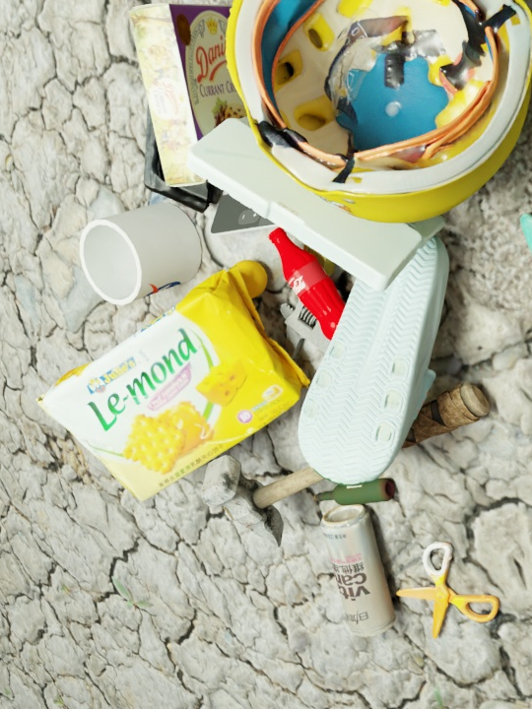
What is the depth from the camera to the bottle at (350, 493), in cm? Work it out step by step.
Edge pixels: (315, 499), (396, 488)
True size parallel to the image plane ≈ 8.8 cm
Size in the image = √((396 − 315)² + (499 − 488)²) = 82 px
Focal length ≈ 900 px
Distance = focal length × true size ÷ size in the image = 900 × 8.8 ÷ 82 = 96.6 cm
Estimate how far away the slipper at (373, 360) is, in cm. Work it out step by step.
Edge pixels: (436, 237), (330, 481)
True size parallel to the image plane ≈ 24.3 cm
Size in the image = √((436 − 330)² + (481 − 237)²) = 266 px
Distance = focal length × true size ÷ size in the image = 900 × 24.3 ÷ 266 = 82.2 cm
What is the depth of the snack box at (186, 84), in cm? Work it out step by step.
Edge pixels: (174, 4), (200, 184)
True size parallel to the image plane ≈ 16.3 cm
Size in the image = √((200 − 174)² + (184 − 4)²) = 182 px
Distance = focal length × true size ÷ size in the image = 900 × 16.3 ÷ 182 = 80.6 cm
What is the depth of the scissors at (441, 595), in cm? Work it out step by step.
Edge pixels: (426, 547), (490, 621)
True size parallel to the image plane ≈ 10.3 cm
Size in the image = √((490 − 426)² + (621 − 547)²) = 98 px
Distance = focal length × true size ÷ size in the image = 900 × 10.3 ÷ 98 = 94.6 cm
